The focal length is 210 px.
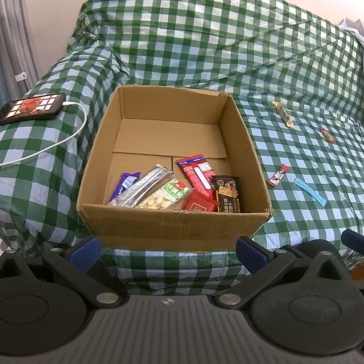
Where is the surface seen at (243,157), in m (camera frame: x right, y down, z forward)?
(0.120, -0.048, 0.394)

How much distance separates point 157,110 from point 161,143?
0.319 feet

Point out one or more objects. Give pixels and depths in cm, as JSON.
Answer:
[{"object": "checked sofa cover", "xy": [316, 219], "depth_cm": 41.9}, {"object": "phone", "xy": [32, 109], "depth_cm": 30.5}, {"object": "cardboard box", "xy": [173, 227], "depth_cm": 28.9}, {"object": "red pack", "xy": [196, 175], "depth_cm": 42.2}, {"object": "biscuit pack", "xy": [167, 194], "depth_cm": 36.2}, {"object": "silver bar", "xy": [144, 182], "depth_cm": 38.3}]

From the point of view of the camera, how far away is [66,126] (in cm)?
33.9

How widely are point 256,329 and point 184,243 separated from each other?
29.7cm

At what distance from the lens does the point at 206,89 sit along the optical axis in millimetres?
675

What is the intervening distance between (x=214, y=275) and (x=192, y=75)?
617mm

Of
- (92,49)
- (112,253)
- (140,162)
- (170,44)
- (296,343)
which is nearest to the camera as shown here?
(296,343)

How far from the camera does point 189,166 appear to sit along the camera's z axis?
0.43 meters

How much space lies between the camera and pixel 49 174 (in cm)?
28.2

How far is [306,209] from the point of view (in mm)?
435

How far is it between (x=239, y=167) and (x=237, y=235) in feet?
0.49

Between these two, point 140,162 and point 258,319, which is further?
point 140,162

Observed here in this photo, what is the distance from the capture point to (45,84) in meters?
0.38

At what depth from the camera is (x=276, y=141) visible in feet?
1.91

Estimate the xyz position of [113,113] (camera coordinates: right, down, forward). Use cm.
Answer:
(-15.0, -15.2, 42.3)

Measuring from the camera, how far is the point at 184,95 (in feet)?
1.57

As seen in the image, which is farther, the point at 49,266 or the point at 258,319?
the point at 49,266
